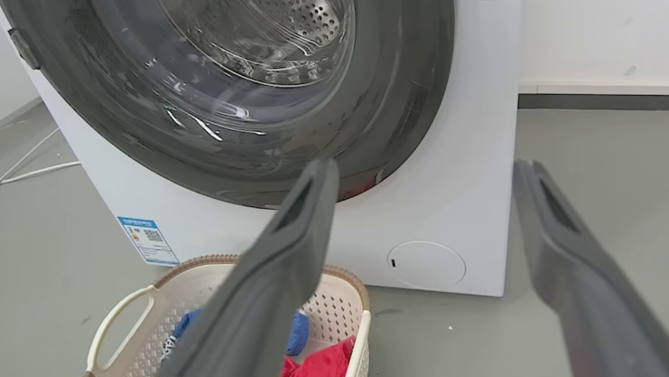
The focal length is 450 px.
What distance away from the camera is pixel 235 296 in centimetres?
8.0

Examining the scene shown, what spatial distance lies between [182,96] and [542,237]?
0.553 metres

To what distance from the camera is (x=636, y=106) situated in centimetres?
95.2

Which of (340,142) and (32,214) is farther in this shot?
(32,214)

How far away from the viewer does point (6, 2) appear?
1.657ft

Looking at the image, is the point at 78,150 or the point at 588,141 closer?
the point at 78,150

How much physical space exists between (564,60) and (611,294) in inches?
41.10

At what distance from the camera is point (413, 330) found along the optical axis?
673 millimetres

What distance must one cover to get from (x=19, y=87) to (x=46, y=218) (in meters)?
0.515

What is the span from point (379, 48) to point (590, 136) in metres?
0.739

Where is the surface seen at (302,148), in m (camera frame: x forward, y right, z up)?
(0.516, -0.035, 0.046)

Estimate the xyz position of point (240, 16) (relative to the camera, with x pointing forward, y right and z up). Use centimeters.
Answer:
(51.5, -10.6, 19.4)

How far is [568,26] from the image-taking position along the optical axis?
0.892 m

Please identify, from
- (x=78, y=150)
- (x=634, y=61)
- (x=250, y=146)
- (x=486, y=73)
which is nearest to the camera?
(x=486, y=73)

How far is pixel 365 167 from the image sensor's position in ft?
1.598

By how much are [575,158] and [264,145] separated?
67.8 cm

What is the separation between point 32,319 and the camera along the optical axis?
853 millimetres

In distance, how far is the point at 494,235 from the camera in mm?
567

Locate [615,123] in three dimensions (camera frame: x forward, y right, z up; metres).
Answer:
(0.936, 0.647, 0.148)

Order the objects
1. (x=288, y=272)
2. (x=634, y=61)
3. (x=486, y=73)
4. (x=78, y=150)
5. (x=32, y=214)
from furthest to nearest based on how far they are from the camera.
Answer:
(x=32, y=214) > (x=634, y=61) > (x=78, y=150) > (x=486, y=73) > (x=288, y=272)

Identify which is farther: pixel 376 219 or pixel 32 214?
pixel 32 214

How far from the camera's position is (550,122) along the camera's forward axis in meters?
0.989

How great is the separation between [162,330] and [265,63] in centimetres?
37.6
